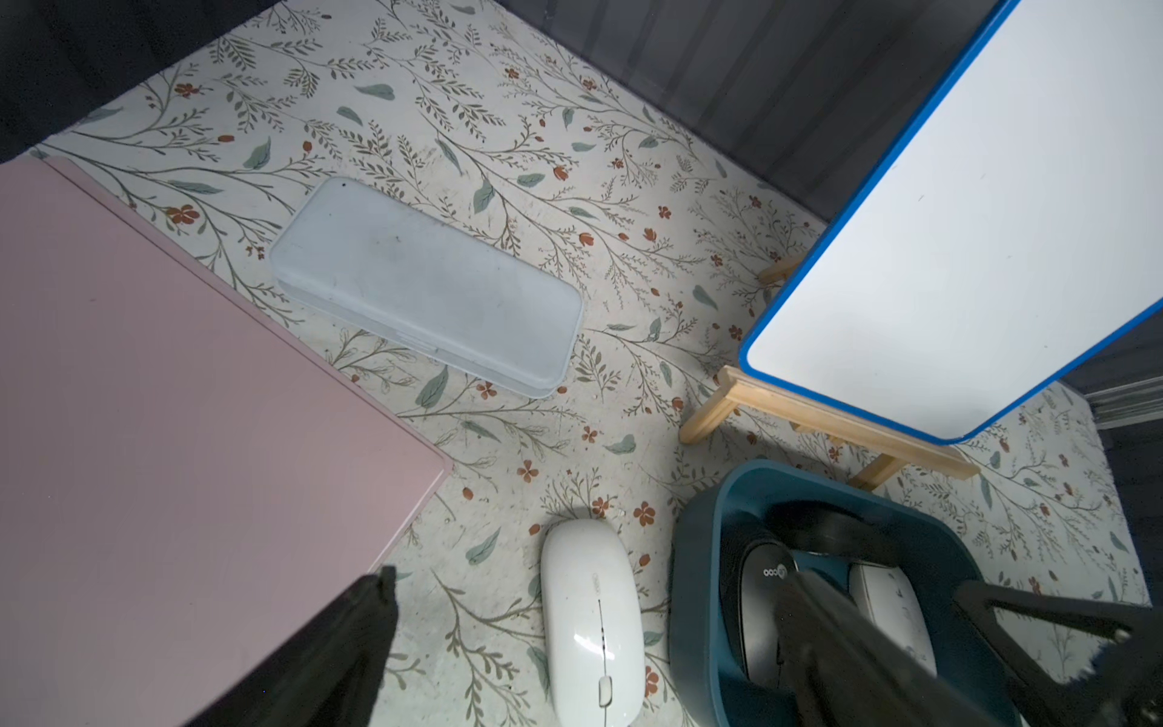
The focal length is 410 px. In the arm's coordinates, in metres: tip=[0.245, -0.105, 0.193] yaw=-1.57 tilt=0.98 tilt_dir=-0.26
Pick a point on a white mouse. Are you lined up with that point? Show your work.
White mouse: at (595, 649)
Spot straight below the gripper: (473, 585)
Offset right in the picture ≈ 0.069 m
Offset up in the picture ≈ -0.031 m
Picture right, in the arm's axes = (cos(yaw), sin(yaw)) = (cos(-1.57), sin(-1.57)) = (0.001, -1.000)
Picture up, in the arm's axes = (-sin(yaw), cos(yaw)) = (1.000, 0.001)
Move = offset right × picture right + offset up × picture up = 0.069 × (0.001, -1.000) + (-0.031) × (1.000, 0.001) = (-0.031, -0.069) m
Target = tip + move = (0.245, -0.105) + (-0.031, -0.069) = (0.214, -0.174) m
Length of the move = √((-0.031)² + (-0.069)²) = 0.076 m
Lined up (within 0.02 m)? 0.076 ≥ 0.02, so no
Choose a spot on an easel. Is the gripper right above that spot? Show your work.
Easel: at (902, 450)
Spot straight below the gripper: (473, 585)
Offset right in the picture ≈ 0.289 m
Offset up in the picture ≈ 0.083 m
Picture right, in the arm's axes = (cos(yaw), sin(yaw)) = (cos(-1.57), sin(-1.57)) = (0.001, -1.000)
Picture up, in the arm's axes = (-sin(yaw), cos(yaw)) = (1.000, 0.001)
Move = offset right × picture right + offset up × picture up = 0.289 × (0.001, -1.000) + 0.083 × (1.000, 0.001) = (0.083, -0.289) m
Target = tip + move = (0.245, -0.105) + (0.083, -0.289) = (0.328, -0.394) m
Length of the move = √(0.083² + (-0.289)²) = 0.301 m
Lined up (within 0.02 m)? 0.301 ≥ 0.02, so no
